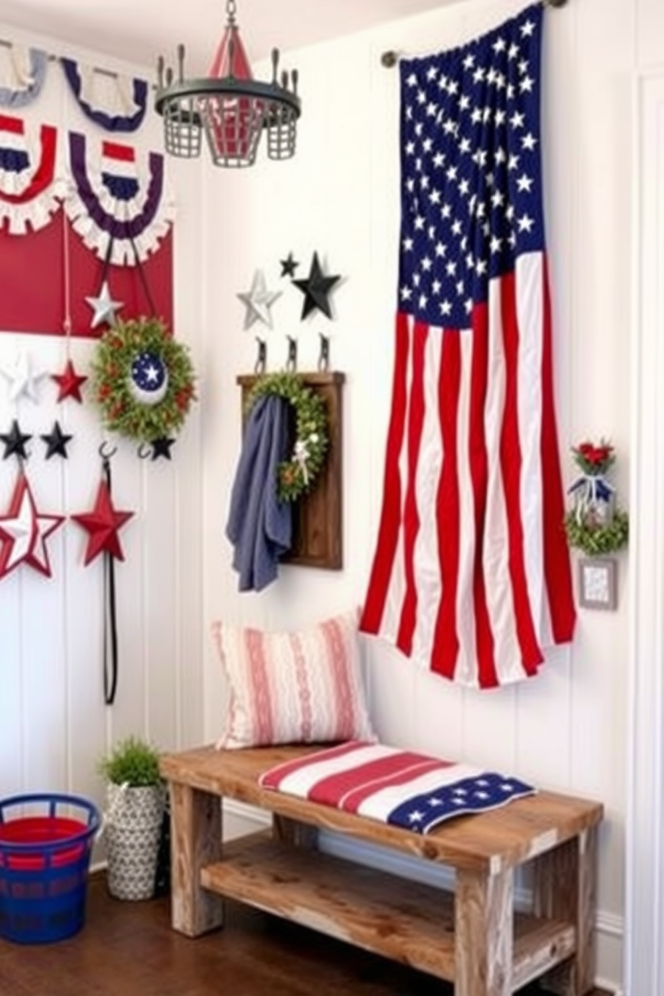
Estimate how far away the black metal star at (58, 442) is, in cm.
382.0
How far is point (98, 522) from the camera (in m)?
3.936
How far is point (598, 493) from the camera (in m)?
3.123
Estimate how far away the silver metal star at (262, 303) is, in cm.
407.0
